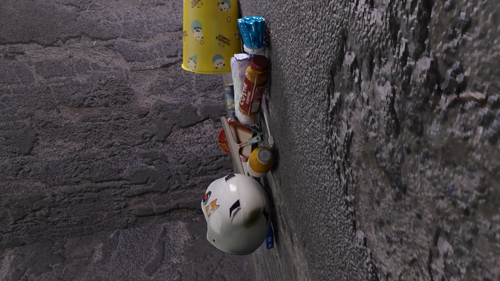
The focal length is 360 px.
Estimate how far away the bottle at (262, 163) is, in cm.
96.0
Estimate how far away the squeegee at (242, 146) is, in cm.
121.2
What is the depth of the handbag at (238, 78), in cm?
104.3
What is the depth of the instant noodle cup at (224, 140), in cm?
145.8
